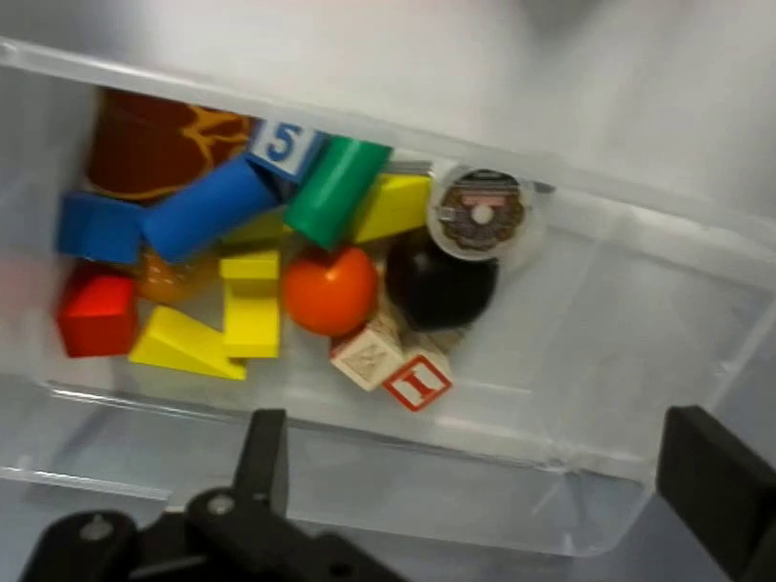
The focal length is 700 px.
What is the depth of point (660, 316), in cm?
43.4
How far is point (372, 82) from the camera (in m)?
0.35
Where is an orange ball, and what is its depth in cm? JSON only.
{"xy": [328, 284], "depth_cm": 35.8}
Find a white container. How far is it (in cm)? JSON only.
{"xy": [667, 287], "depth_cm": 42.2}
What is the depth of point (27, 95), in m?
0.27
